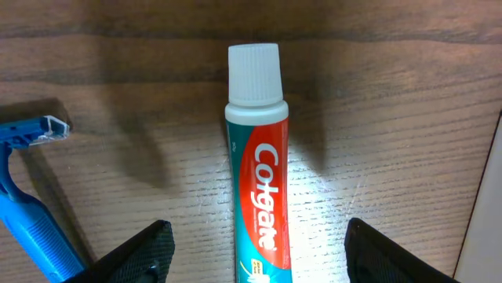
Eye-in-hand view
If you walked around to the far side and faced the camera, would the red-and-teal toothpaste tube at pixel (260,196) be on your left or right relative to the blue razor at pixel (32,205)?
Left

With pixel x growing to the right, is the x of the red-and-teal toothpaste tube at pixel (260,196) minus the x of the blue razor at pixel (32,205) positive or negative?
Positive

